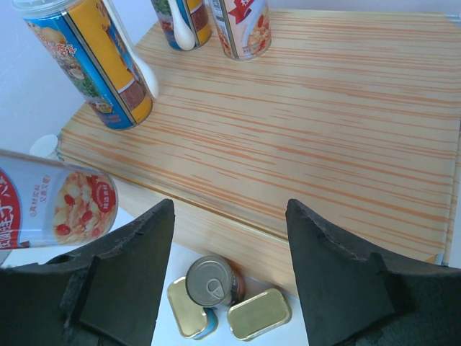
Pick the one closer to the gripper's fingertips: the gold tin at pixel (266, 311) or the white plastic spoon at pixel (148, 73)? white plastic spoon
Which side of the gripper jaws is the white lid at pixel (44, 148) on in the image, right or left? left
For a robot that picked up the dark can at pixel (215, 284), which way would it carry it to reach the white lid at pixel (44, 148), left or right in the frame? left
In the image, should the white plastic spoon at pixel (148, 73) move up or down to reach the white lid at pixel (44, 148)? down
Does a 2.6 cm forward stroke of the gripper leave the fingertips short of the dark can at pixel (215, 284)? (Y/N) Y
Image-space vertical direction needed to move the dark can at pixel (215, 284) onto the white plastic spoon at pixel (148, 73): up or down? up
